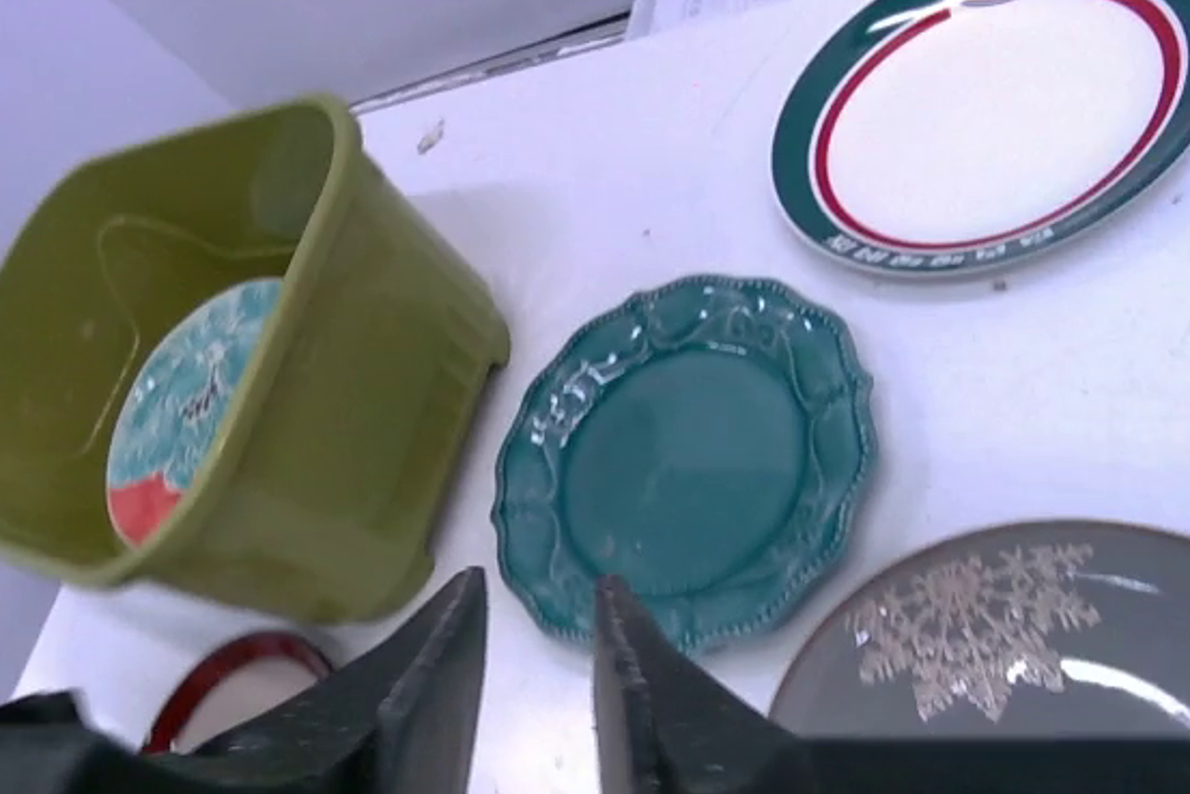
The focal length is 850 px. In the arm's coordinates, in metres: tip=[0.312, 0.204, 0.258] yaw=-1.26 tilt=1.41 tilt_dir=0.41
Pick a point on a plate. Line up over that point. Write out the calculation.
Plate: pixel (689, 450)
Spot straight below the gripper: (884, 789)
Error right in the image: about -0.066 m
Error up in the image: about 0.167 m
Image right, in the arm's axes = (cos(yaw), sin(yaw)) = (cos(-1.26), sin(-1.26)) = (0.306, -0.952)
Image up, in the arm's axes = (-sin(yaw), cos(yaw)) = (0.952, 0.306)
Move = error right * image right + error up * image up = -0.066 * (0.306, -0.952) + 0.167 * (0.952, 0.306) = (0.139, 0.114) m
New position = tip + move = (0.312, 0.204) + (0.139, 0.114) = (0.451, 0.318) m
Distance to move = sqrt(0.139^2 + 0.114^2) = 0.180 m
Lined up before the move (within 0.02 m)? 0.180 >= 0.02, so no
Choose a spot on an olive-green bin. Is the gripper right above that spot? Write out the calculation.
Olive-green bin: pixel (302, 521)
Spot straight below the gripper: (884, 789)
Error right in the image: about -0.225 m
Error up in the image: about 0.126 m
Image right, in the arm's axes = (cos(yaw), sin(yaw)) = (cos(-1.26), sin(-1.26)) = (0.306, -0.952)
Image up, in the arm's axes = (-sin(yaw), cos(yaw)) = (0.952, 0.306)
Move = error right * image right + error up * image up = -0.225 * (0.306, -0.952) + 0.126 * (0.952, 0.306) = (0.051, 0.253) m
New position = tip + move = (0.312, 0.204) + (0.051, 0.253) = (0.363, 0.457) m
Distance to move = sqrt(0.051^2 + 0.253^2) = 0.258 m
Lined up (within 0.02 m)? 0.258 >= 0.02, so no
